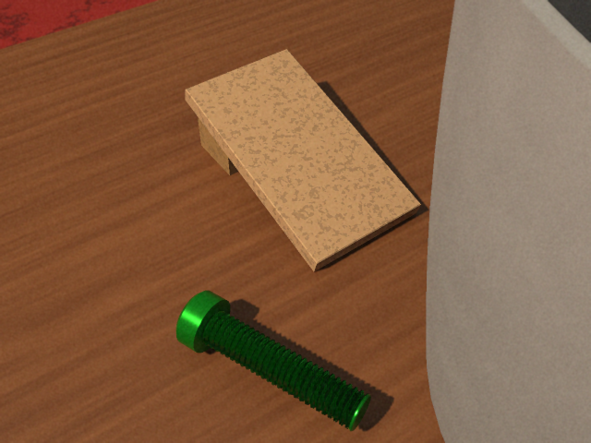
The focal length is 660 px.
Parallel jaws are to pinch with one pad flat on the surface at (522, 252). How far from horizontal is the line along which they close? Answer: 3°
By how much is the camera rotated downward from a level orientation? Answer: 48°
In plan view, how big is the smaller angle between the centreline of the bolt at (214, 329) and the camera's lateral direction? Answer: 33°
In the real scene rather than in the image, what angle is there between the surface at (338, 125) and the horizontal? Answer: 13°
